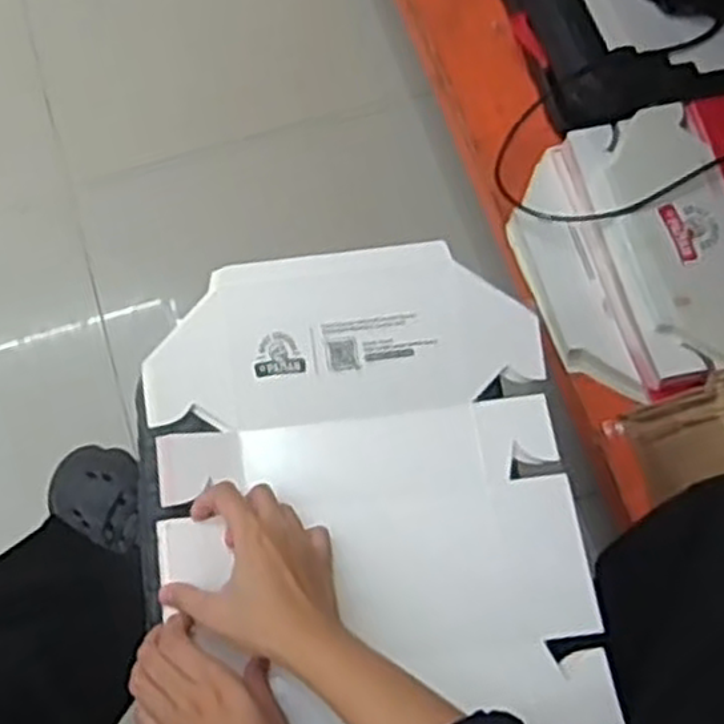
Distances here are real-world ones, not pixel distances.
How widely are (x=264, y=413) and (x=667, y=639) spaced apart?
12.05 inches

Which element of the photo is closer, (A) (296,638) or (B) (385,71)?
(A) (296,638)

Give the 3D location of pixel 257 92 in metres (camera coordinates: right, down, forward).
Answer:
(-0.160, -0.407, 1.319)

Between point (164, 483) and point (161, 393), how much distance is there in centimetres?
7.0

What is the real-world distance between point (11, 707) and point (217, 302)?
0.992 ft

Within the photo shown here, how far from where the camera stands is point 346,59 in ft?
4.299

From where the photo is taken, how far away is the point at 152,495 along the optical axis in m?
0.641

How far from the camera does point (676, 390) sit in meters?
0.961

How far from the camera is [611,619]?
65.8 centimetres

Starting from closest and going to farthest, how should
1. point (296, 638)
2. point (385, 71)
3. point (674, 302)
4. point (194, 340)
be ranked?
point (296, 638) → point (194, 340) → point (674, 302) → point (385, 71)

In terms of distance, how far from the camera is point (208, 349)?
0.668 metres

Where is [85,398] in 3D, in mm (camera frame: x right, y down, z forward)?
(-367, 48, 1160)

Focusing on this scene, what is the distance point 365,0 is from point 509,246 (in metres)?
0.518

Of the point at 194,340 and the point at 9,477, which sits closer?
the point at 194,340

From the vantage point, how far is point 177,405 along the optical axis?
66.7cm

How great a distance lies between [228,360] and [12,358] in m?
0.593

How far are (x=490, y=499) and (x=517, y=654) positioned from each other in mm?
104

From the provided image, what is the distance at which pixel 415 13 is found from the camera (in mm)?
1129

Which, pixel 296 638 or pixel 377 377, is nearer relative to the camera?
pixel 296 638

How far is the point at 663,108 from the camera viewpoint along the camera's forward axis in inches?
39.81

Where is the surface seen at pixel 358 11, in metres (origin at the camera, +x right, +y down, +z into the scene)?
(-0.008, -0.526, 1.319)

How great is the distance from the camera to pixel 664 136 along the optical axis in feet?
3.300

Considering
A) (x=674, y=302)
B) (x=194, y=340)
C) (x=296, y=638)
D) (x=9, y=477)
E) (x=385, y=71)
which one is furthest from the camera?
(x=385, y=71)
